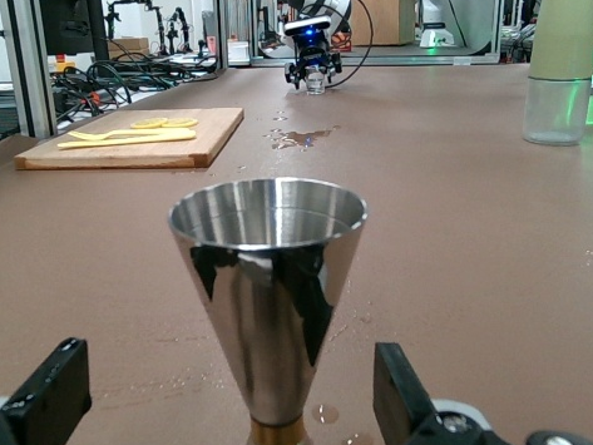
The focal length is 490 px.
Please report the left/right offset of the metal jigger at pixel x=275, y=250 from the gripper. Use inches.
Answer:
Right: 0.5 in
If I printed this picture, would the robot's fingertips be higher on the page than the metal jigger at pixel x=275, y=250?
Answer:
No
